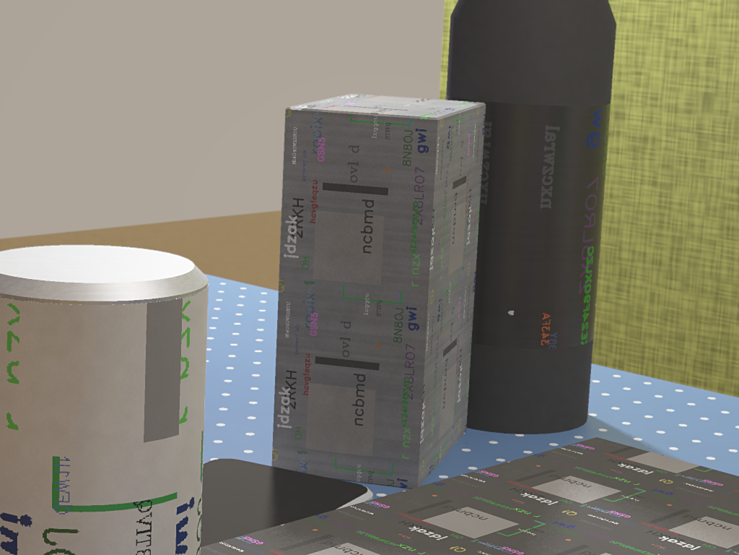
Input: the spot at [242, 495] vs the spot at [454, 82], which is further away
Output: That would be the spot at [454, 82].
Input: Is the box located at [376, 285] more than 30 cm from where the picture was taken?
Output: yes
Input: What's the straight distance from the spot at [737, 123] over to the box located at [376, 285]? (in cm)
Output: Best guess: 56.4 cm.
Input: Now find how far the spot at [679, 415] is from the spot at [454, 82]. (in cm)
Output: Roughly 19.8 cm.
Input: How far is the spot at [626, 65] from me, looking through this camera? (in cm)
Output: Roughly 121.5 cm from the viewpoint.
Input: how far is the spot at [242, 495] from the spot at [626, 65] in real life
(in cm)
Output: Approximately 67.1 cm.
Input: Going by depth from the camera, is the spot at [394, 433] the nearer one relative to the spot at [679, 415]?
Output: yes
